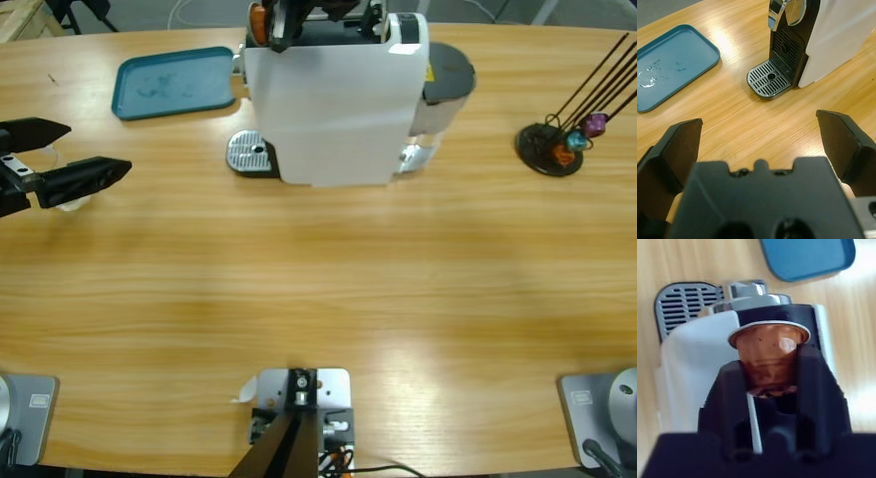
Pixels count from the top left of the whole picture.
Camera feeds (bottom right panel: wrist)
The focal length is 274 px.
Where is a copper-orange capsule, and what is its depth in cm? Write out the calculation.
Pixel: (768, 349)
Edge pixels: (768, 321), (774, 396)
Size in pixels = √((774 - 768)² + (396 - 321)²) = 75 px
True size ≈ 3.0 cm
Depth = focal length × true size / size in pixels = 274 × 3.0 / 75 = 11.0 cm
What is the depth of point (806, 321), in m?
0.154
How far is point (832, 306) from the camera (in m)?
0.446
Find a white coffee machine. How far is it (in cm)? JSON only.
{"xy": [687, 376], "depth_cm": 15.1}
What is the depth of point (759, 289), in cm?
17.4
